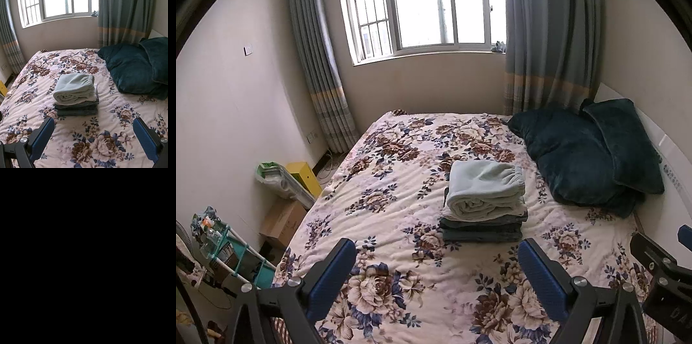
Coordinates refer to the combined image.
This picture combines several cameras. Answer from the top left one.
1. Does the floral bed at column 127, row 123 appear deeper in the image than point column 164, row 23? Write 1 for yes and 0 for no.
0
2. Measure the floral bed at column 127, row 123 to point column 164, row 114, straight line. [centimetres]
The 3D distance between the floral bed at column 127, row 123 and point column 164, row 114 comes to 38.4 cm.
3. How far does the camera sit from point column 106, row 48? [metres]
From where the picture was taken, point column 106, row 48 is about 1.269 m away.
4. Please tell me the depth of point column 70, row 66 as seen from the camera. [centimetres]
The camera is separated from point column 70, row 66 by 121.7 cm.
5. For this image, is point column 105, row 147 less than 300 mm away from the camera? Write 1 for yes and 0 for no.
0
